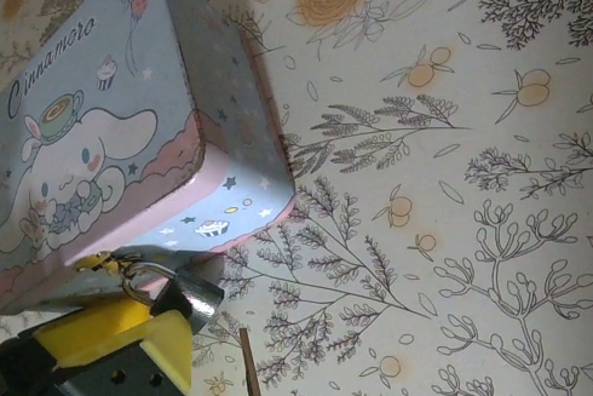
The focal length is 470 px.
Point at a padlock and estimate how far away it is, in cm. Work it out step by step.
Location: (190, 294)
Endpoints: (122, 272), (214, 311)
Apparent size = √((214 - 122)² + (311 - 272)²) = 100 px
Physical size ≈ 5.1 cm
Distance = focal length × physical size / apparent size = 470 × 5.1 / 100 = 24.0 cm
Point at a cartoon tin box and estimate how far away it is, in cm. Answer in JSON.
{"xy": [131, 137], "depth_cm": 20.4}
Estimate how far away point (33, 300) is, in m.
0.243
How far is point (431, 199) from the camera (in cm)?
20.2
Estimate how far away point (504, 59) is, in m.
0.192
